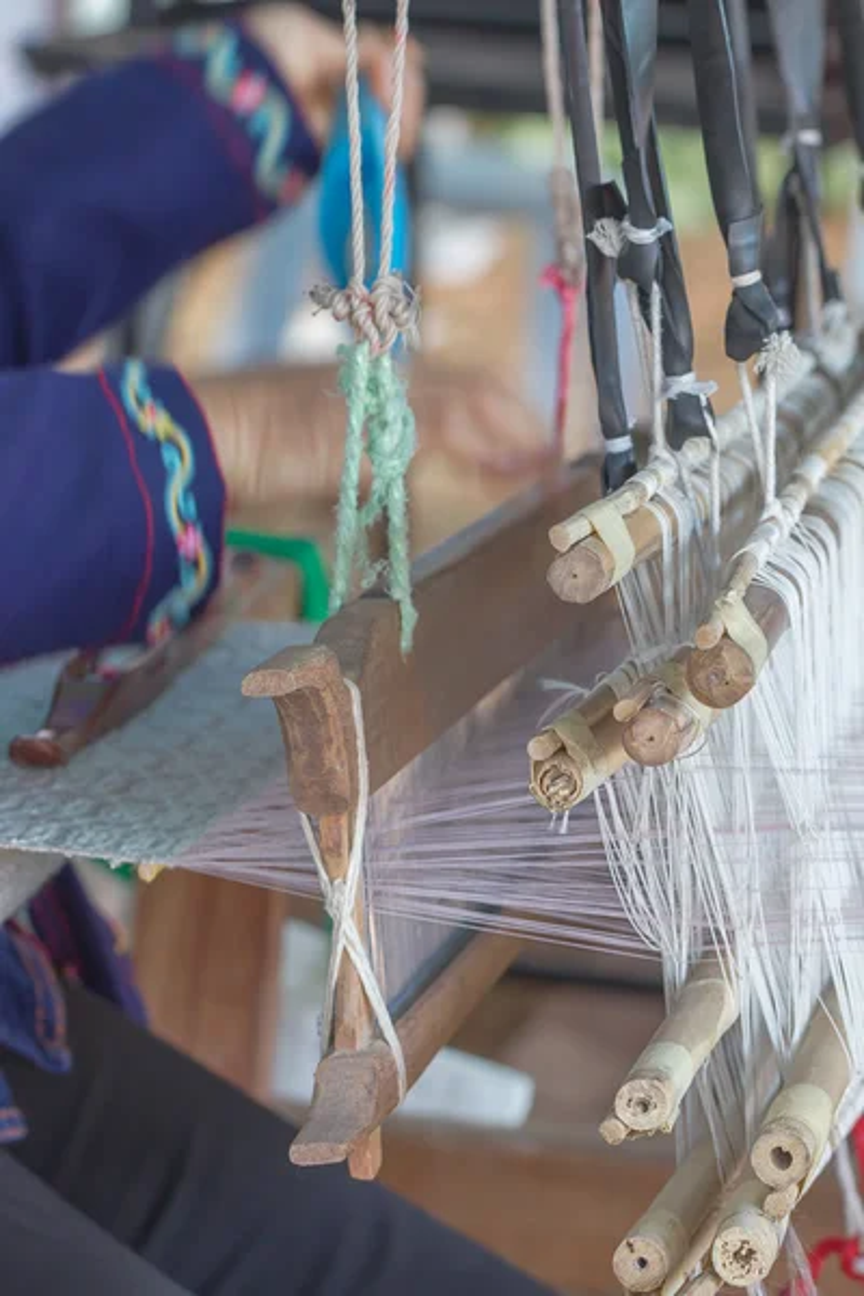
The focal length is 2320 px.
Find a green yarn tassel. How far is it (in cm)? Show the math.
Pixel: (387, 480)
Edges: (368, 344), (402, 651)
Size in pixels = √((402 − 368)² + (651 − 344)²) = 309 px
Real size ≈ 12.9 cm
Depth = focal length × real size ÷ size in pixels = 2320 × 12.9 ÷ 309 = 96.9 cm
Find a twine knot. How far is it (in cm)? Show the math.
Pixel: (374, 309)
Edges: (312, 292), (417, 322)
Size in pixels = √((417 − 312)² + (322 − 292)²) = 109 px
Real size ≈ 4.5 cm
Depth = focal length × real size ÷ size in pixels = 2320 × 4.5 ÷ 109 = 95.8 cm
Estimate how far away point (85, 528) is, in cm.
110.3
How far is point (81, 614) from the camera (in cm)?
112.9
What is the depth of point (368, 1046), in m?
0.937
